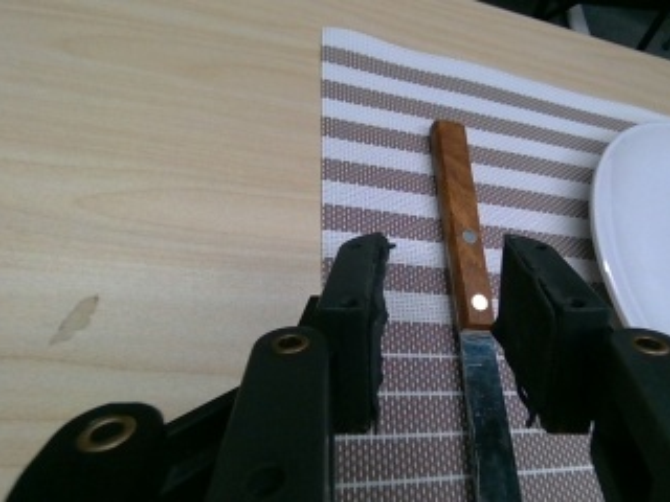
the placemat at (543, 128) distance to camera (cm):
24.1
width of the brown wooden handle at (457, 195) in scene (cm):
1.3
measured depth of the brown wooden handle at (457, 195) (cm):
18.3
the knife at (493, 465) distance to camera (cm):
13.8
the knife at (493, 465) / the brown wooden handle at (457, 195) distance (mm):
99
